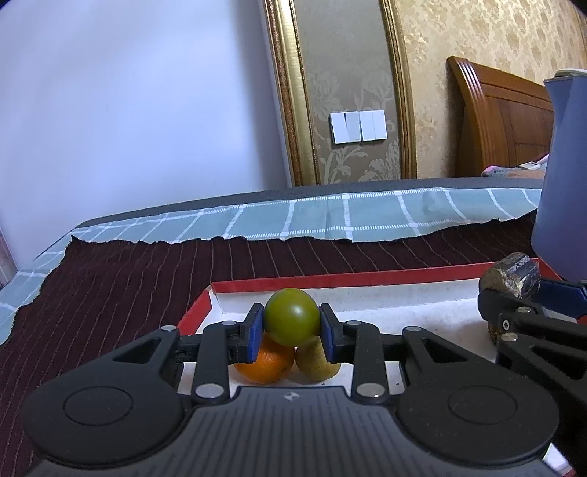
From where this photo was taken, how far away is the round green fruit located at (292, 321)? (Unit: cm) 13.5
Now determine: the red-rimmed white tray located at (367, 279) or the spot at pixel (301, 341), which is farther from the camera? red-rimmed white tray located at (367, 279)
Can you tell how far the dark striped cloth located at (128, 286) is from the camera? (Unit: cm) 30.4
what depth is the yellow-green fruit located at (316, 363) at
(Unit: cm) 16.0
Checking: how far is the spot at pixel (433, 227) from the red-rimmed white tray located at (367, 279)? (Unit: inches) 7.4
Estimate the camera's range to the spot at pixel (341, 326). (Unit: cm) 11.4
